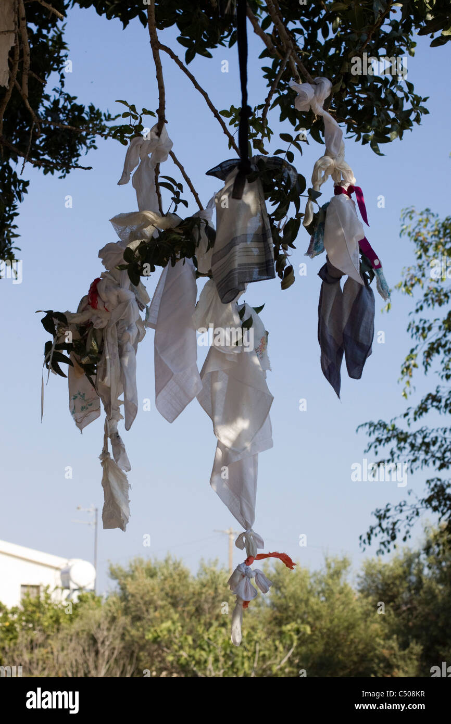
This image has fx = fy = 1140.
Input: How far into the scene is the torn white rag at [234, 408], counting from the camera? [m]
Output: 2.55
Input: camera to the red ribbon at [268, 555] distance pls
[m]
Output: 2.42
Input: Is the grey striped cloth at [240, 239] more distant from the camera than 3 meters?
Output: No.
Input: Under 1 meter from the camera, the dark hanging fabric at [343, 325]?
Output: No.
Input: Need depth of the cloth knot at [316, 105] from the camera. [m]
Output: 2.47
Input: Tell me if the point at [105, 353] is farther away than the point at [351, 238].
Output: Yes.
